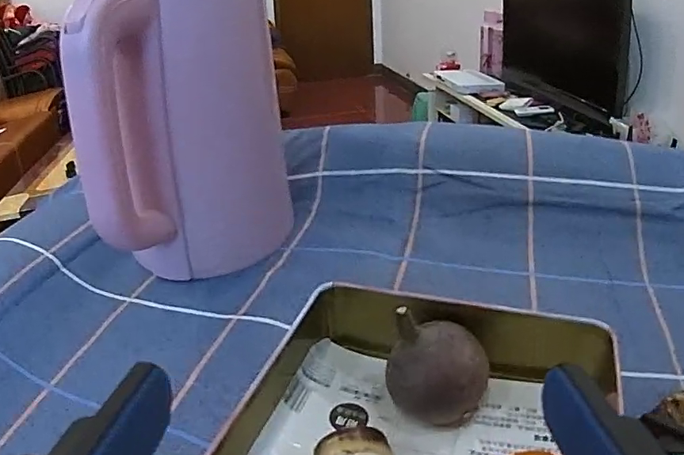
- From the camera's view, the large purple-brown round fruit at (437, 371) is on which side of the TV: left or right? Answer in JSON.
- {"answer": "left"}
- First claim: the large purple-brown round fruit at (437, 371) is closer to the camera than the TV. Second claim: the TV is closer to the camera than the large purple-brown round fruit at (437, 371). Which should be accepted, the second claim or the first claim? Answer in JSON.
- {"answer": "the first claim"}
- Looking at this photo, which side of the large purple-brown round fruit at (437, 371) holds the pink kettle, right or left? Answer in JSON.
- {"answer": "left"}
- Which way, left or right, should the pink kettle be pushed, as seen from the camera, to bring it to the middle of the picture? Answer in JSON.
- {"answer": "right"}
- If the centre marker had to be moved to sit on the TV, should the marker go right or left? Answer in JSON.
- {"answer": "right"}
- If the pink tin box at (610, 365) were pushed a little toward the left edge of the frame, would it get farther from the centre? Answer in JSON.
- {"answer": "no"}
